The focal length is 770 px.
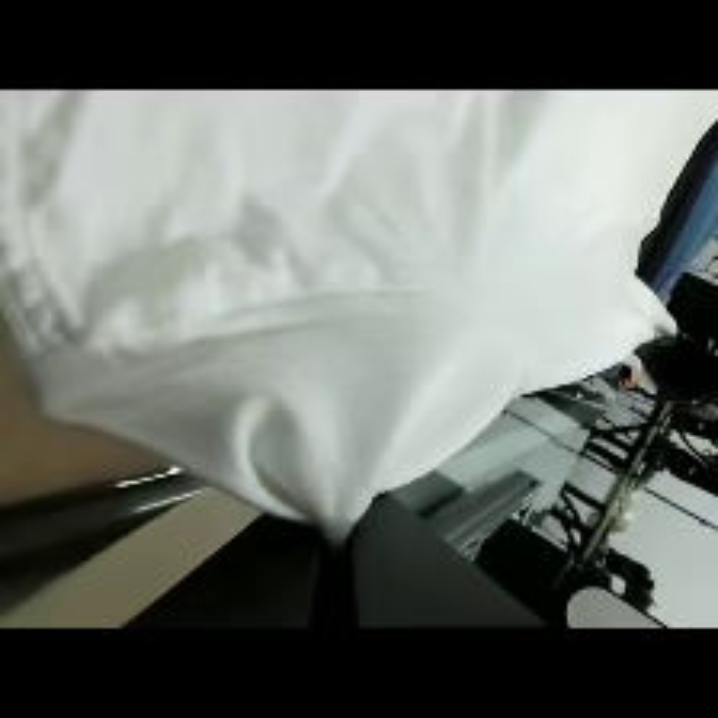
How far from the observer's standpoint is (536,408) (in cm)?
75.8

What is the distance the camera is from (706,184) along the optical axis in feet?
2.441

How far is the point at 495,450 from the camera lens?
698 mm

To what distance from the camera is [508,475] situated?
802mm

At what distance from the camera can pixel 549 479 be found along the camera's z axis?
986mm

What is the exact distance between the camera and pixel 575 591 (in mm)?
707
